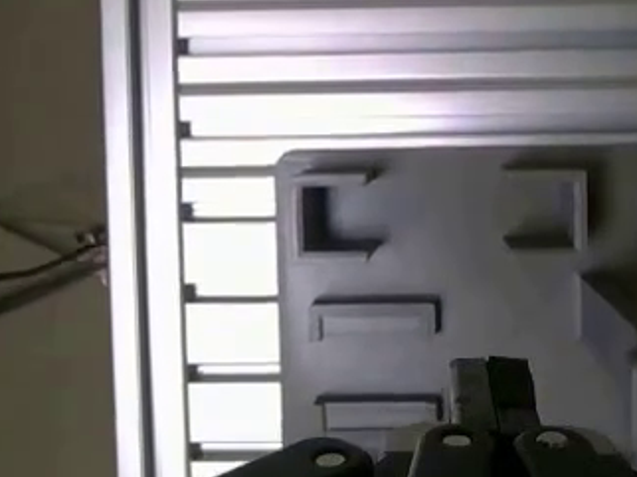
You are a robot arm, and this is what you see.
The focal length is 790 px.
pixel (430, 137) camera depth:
365 mm.
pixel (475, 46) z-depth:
356 mm.
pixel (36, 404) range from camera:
1252 mm.
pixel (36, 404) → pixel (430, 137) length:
1044 mm.
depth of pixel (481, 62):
356 mm.
